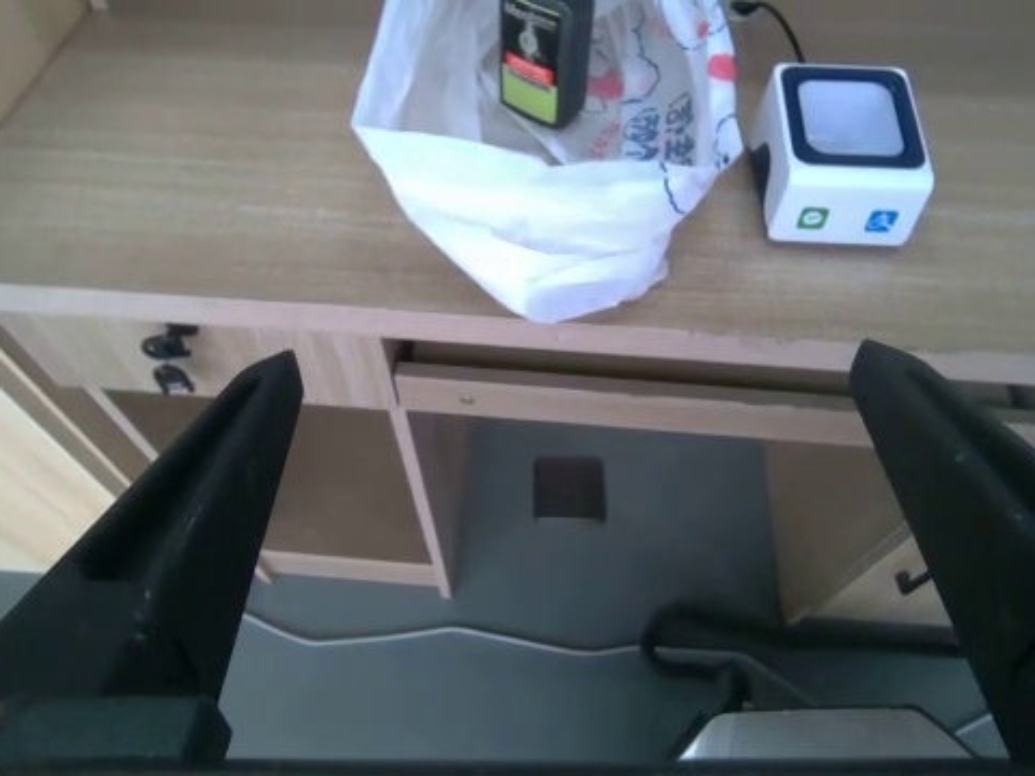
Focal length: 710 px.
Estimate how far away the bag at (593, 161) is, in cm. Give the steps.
Real size ≈ 21.9 cm
Endpoints: (374, 161), (732, 161)
Size in the image = 732 − 374 = 358 px
Depth = focal length × real size / size in the image = 710 × 21.9 / 358 = 43.4 cm
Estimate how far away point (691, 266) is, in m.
0.48
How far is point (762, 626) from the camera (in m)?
1.06
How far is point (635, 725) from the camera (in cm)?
98.8
